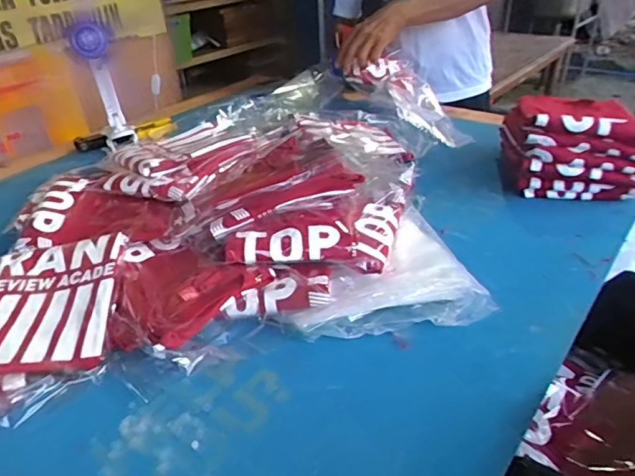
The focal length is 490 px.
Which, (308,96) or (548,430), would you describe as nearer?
(548,430)

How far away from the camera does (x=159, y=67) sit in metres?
1.529

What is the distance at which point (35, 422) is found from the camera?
0.504 metres

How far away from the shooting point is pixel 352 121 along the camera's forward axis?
3.697ft

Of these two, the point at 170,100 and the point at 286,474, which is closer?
the point at 286,474

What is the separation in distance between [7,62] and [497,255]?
4.140 feet

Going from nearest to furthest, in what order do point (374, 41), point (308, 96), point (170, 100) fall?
point (374, 41) < point (308, 96) < point (170, 100)

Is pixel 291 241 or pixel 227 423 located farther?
pixel 291 241

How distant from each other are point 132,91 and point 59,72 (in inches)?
10.27

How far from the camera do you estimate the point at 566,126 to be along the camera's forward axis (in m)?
0.818

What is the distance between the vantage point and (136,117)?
1593mm

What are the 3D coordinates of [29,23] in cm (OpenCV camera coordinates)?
(-75.5, -56.2, 122.8)

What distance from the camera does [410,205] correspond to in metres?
0.858

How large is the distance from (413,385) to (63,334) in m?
0.424

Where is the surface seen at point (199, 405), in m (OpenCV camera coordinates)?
(-0.132, 0.188, 0.537)

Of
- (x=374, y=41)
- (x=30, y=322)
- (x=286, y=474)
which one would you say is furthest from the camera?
(x=374, y=41)

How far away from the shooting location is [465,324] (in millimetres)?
623

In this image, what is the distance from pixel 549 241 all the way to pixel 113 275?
2.125 ft

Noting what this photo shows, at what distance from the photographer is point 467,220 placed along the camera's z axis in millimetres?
840

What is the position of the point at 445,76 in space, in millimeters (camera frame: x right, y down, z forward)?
(362, -461, 1421)

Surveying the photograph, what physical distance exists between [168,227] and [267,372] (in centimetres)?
31.8

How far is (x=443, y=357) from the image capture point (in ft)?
1.926

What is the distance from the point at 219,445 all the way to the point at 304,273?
0.862ft
